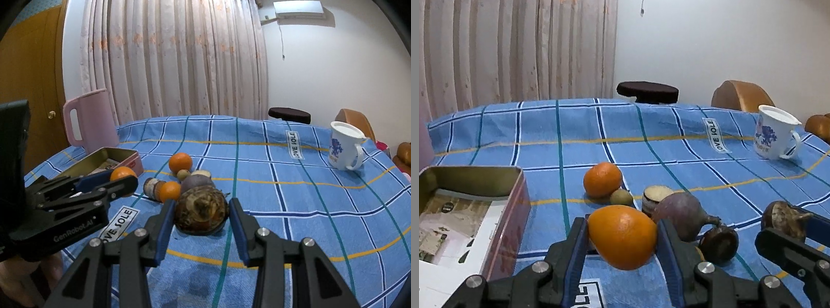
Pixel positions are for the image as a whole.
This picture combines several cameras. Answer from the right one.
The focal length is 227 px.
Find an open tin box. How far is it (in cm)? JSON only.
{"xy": [508, 203], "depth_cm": 17.5}
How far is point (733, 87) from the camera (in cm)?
136.9
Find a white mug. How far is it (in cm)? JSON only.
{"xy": [773, 133], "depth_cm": 38.0}
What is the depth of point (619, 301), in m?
0.152
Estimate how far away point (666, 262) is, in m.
0.093
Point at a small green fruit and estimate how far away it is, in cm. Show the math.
Pixel: (620, 196)
Edge pixels: (610, 196), (632, 197)
Size in the image = √((632 − 610)² + (197 − 196)²) = 22 px
Physical size ≈ 2.4 cm
Depth = focal length × physical size ÷ size in the image = 227 × 2.4 ÷ 22 = 24.8 cm
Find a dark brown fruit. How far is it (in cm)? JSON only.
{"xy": [720, 243], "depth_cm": 17.5}
